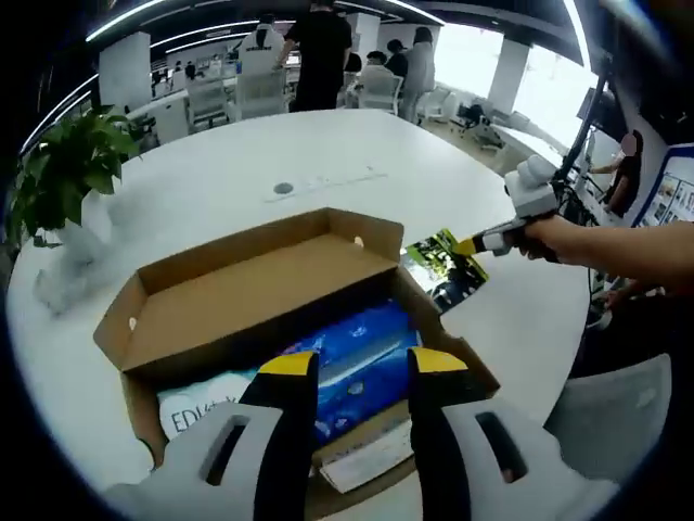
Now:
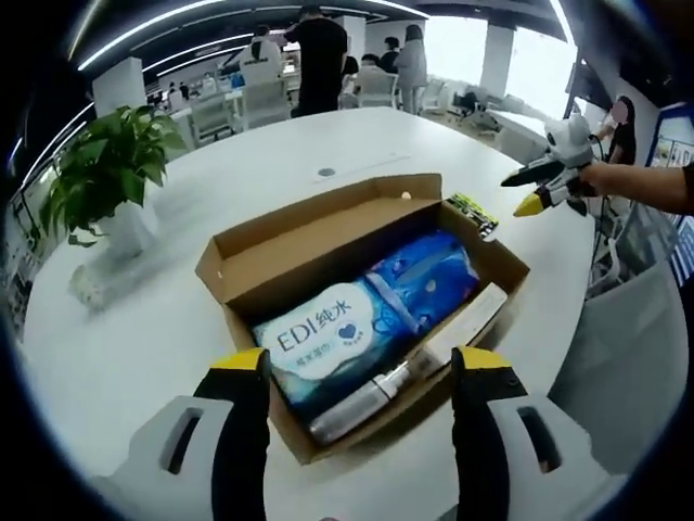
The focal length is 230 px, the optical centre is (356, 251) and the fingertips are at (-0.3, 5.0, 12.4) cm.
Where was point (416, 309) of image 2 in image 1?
[333, 413]
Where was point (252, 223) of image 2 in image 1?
[183, 255]
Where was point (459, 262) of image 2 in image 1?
[398, 364]
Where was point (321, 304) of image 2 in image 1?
[214, 392]
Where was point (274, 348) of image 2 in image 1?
[169, 426]
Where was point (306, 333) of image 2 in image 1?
[194, 420]
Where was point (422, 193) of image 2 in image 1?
[377, 247]
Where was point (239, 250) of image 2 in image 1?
[168, 284]
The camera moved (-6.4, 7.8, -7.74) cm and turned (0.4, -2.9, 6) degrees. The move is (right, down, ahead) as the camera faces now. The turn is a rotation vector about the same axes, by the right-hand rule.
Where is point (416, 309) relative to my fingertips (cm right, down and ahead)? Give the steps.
Match in image 1: (333, 413)
Lens distortion: too large to triangulate
Depth by eye ≈ 23.6 cm
Right of the camera ≈ 6.5 cm
Down from the camera ≈ 6.3 cm
Offset = (right, down, depth) − fingertips = (6.5, 6.3, 23.6) − (-0.3, 5.0, 12.4) = (6.8, 1.3, 11.2) cm
Between the fingers? no
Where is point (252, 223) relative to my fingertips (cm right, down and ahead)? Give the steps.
Match in image 1: (183, 255)
Lens distortion: too large to triangulate
Depth by eye ≈ 31.8 cm
Right of the camera ≈ -15.7 cm
Down from the camera ≈ -4.3 cm
Offset = (right, down, depth) − fingertips = (-15.7, -4.3, 31.8) − (-0.3, 5.0, 12.4) = (-15.4, -9.3, 19.4) cm
Between the fingers? no
